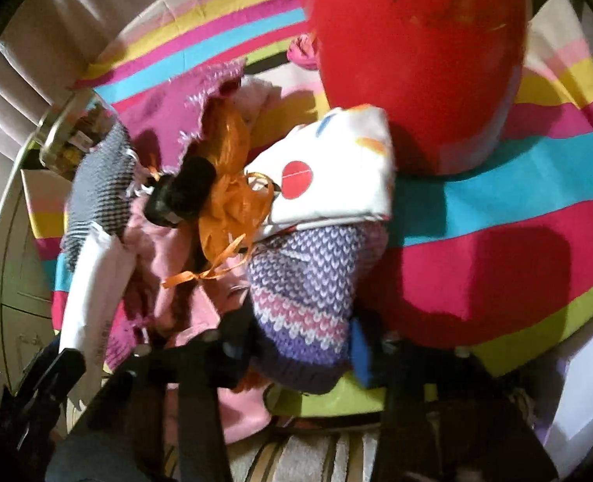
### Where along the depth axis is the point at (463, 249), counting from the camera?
roughly 11.6 cm

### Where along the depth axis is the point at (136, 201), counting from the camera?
roughly 13.8 cm

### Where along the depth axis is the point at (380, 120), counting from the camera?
roughly 8.7 cm

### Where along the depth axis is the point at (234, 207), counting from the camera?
roughly 10.8 cm

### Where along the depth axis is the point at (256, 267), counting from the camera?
roughly 10.7 cm

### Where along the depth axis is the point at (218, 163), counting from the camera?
roughly 12.6 cm

